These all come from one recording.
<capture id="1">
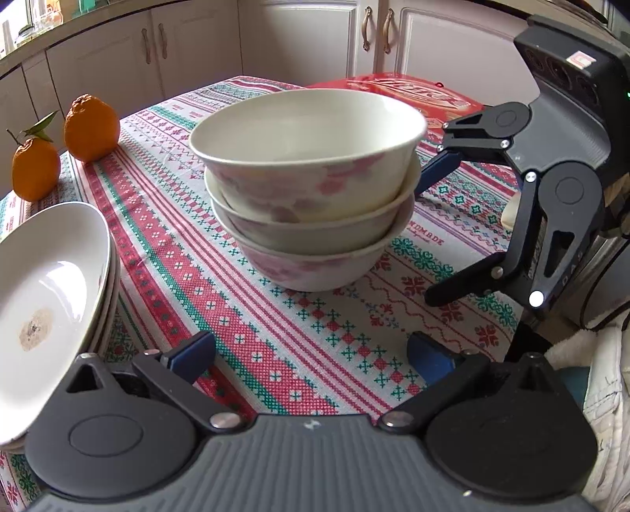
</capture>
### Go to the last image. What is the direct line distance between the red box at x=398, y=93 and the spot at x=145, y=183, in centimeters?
They're about 46.7 cm apart.

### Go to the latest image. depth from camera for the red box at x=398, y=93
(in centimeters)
Roughly 47.3 cm from the viewpoint.

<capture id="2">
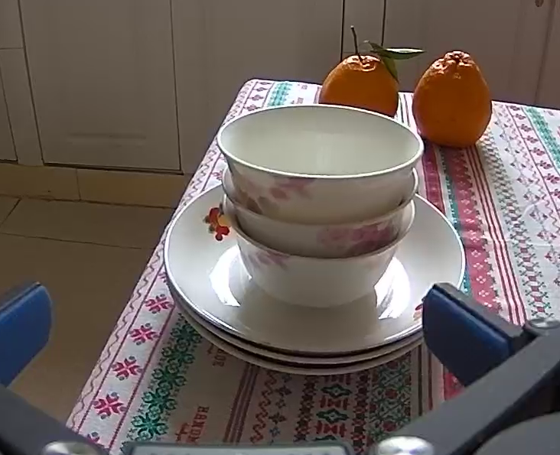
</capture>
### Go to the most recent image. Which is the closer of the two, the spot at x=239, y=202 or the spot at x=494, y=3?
Should be the spot at x=239, y=202.

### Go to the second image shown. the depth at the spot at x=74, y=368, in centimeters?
About 102.9 cm.

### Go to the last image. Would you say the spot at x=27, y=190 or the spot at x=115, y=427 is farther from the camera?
The spot at x=27, y=190 sits farther back.

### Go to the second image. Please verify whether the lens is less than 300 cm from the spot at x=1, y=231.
Yes.

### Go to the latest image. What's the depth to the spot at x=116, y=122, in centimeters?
The camera is 132.3 cm from the spot at x=116, y=122.

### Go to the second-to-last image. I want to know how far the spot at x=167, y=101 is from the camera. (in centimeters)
That's 43.0 cm.

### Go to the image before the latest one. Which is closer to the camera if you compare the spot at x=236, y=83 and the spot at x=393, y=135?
Pretty sure it's the spot at x=393, y=135.

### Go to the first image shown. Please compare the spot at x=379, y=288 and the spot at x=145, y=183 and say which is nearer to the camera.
Pretty sure it's the spot at x=379, y=288.

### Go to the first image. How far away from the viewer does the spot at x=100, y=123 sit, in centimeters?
Roughly 26.7 cm from the viewpoint.

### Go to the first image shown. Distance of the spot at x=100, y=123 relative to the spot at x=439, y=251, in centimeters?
About 40.4 cm apart.

